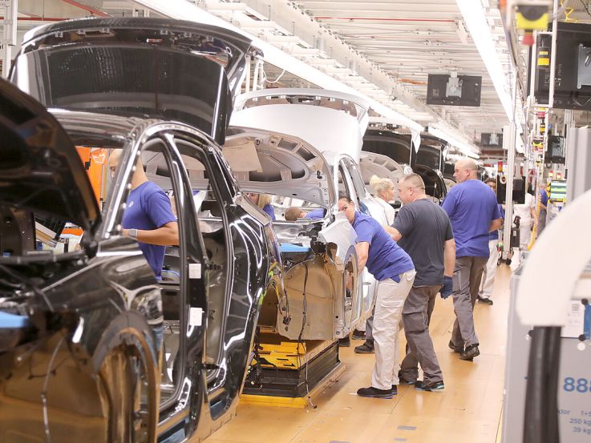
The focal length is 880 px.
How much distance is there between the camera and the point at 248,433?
5.92m

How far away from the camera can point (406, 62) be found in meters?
21.6

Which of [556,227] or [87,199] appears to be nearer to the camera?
[556,227]

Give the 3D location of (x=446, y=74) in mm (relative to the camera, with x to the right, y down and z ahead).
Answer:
(3618, -3543, 21182)

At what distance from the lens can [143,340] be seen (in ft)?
10.6

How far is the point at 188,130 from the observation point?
13.6 ft

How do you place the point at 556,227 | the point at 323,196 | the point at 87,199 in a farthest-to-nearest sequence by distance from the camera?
the point at 323,196 → the point at 87,199 → the point at 556,227

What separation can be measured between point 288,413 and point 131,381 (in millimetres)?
3473

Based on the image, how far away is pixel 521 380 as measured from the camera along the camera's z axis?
12.9ft

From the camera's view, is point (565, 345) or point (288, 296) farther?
point (288, 296)

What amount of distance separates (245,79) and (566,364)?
13.2 meters

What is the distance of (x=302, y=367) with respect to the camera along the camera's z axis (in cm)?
684

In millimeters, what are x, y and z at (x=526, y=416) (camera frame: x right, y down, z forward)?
(434, 366, 1662)

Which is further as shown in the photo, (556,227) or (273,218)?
(273,218)

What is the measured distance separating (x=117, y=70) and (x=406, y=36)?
13.3 metres

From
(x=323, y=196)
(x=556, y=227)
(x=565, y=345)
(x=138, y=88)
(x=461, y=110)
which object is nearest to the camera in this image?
(x=556, y=227)

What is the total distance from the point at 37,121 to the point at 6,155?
0.29m

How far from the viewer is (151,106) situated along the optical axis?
5.06 m

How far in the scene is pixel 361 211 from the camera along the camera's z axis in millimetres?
9115

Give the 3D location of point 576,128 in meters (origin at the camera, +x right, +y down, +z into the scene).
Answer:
(1.32, -0.44, 4.16)

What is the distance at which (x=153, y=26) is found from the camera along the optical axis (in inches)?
197

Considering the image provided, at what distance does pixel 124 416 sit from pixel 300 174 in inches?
187

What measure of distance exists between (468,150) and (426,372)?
34108 millimetres
